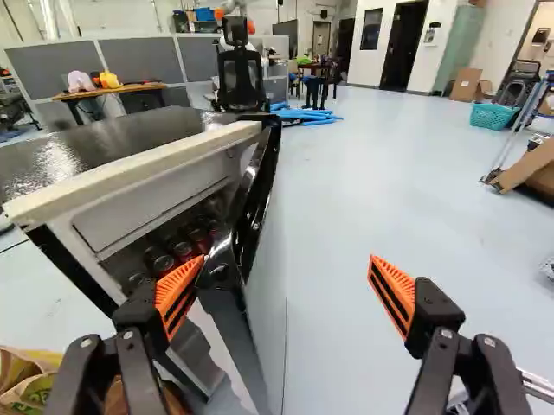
[request] distance from camera to the floor near (333,198)? No need to be exact.
[reply] 1.6 metres.
[request] Point (318,67): how much farther than point (356,124)? No need to be exact.
[reply] 1.5 metres.
[request] Point (363,188) closer than the pale inner panel near (151,203)?
[reply] Nope.
